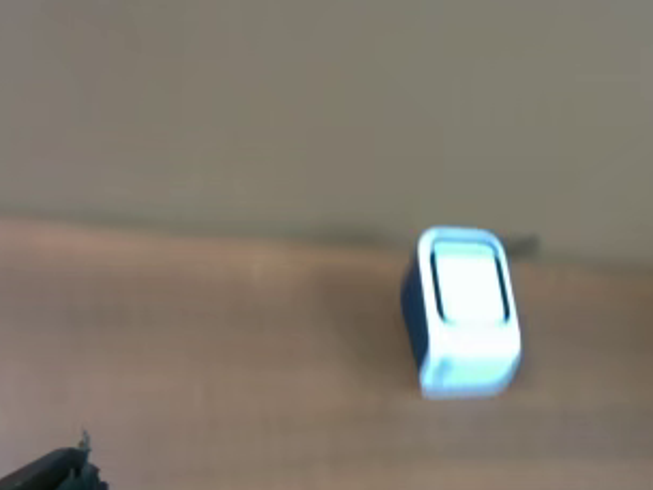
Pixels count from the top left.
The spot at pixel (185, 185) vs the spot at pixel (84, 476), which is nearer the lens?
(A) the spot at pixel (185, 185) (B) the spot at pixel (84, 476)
B
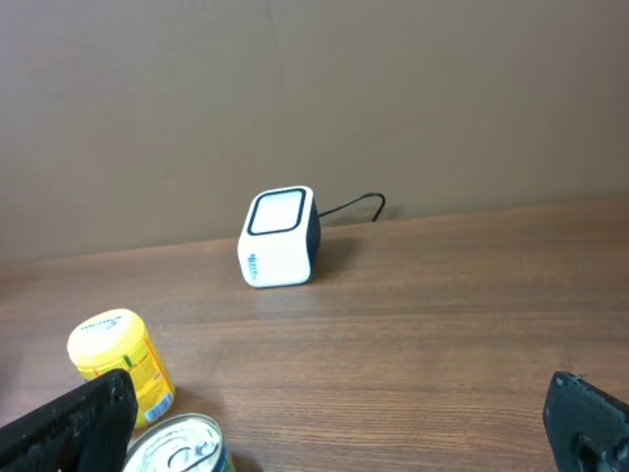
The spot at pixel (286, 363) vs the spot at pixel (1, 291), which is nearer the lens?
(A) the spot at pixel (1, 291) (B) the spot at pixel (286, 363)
B
